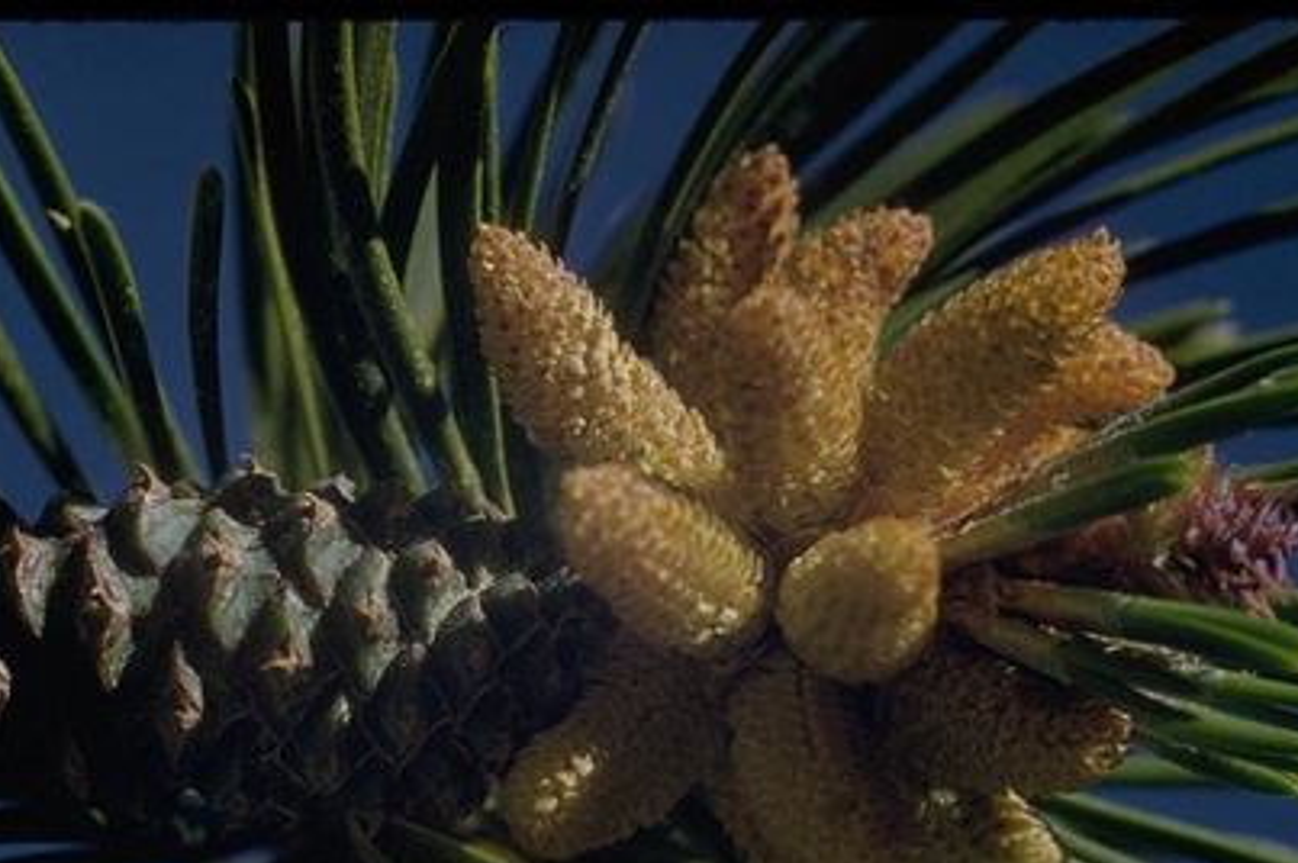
The pollen cone at pixel (980,368) to the point at (719,726), how far in inches?

Roughly 1.0in

how far away is the cluster of pollen cones at pixel (806,542) from the camera in this shot
Answer in inches.

Roughly 5.7in

11in — is the mature pine cone at pixel (220,658) closer than that to the camera? Answer yes or no.

Yes

What's the 3D distance the cluster of pollen cones at pixel (806,542) to the mature pine cone at pixel (220,658) in inches?

Roughly 1.1in

I'd like the distance from the camera to the pollen cone at pixel (980,368). Answer in inches.

Roughly 5.3in

I need to know: is the point at (458,755) over 10in from the camera? Answer yes or no.

No

I need the actual distance from the point at (458,755) to the point at (938,474), not the on-screen one. Answer in inches.

Roughly 1.2in

